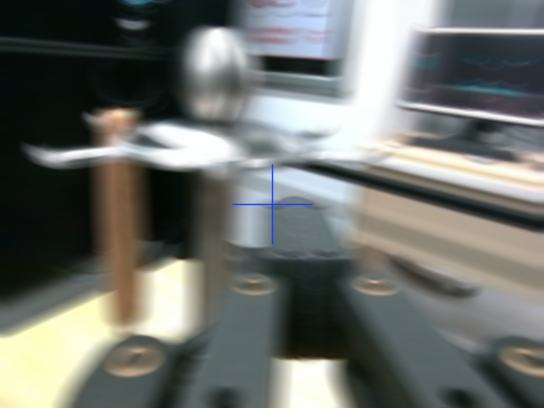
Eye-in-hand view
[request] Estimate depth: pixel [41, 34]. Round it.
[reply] 1.2m.
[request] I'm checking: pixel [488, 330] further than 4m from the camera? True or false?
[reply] False.
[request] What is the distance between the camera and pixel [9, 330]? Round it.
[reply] 1.3m.
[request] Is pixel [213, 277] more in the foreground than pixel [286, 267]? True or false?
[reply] False.
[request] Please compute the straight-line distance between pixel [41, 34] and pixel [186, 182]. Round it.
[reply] 0.7m.
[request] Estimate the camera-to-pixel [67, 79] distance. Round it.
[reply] 1.3m.
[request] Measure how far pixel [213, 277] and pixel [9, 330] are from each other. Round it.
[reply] 1.5m.
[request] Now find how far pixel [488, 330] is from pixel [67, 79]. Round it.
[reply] 2.0m.
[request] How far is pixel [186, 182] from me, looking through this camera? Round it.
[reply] 1.6m.
